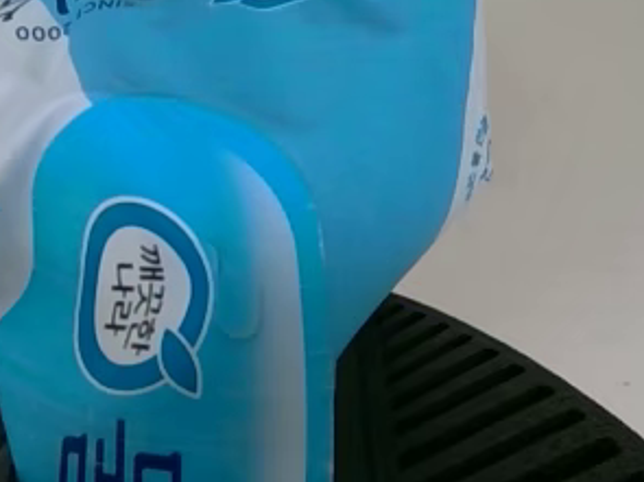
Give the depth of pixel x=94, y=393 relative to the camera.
8 centimeters
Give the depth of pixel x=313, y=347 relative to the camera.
8 centimeters
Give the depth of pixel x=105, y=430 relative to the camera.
8 centimeters
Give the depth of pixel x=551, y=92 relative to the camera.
17 centimeters
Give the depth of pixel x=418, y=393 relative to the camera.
10 centimeters
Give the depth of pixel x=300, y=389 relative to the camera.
8 centimeters
